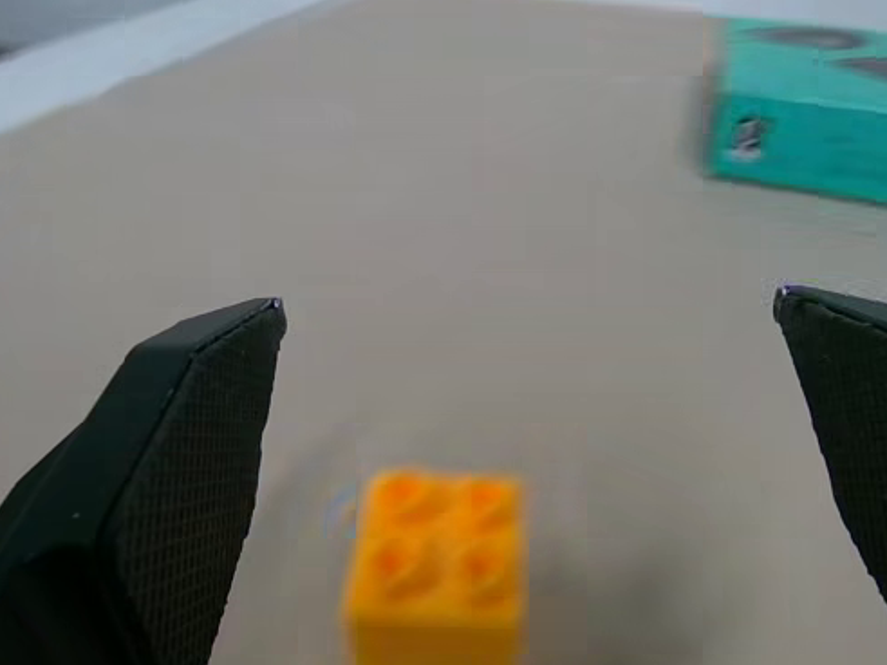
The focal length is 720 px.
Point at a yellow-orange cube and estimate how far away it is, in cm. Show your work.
Pixel: (434, 586)
Edges: (345, 591), (522, 591)
Apparent size = 522 - 345 = 177 px
True size: about 2.8 cm
Depth = focal length * true size / apparent size = 720 * 2.8 / 177 = 11.4 cm
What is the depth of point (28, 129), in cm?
37.0
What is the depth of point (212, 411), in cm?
7.6
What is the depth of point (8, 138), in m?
0.360
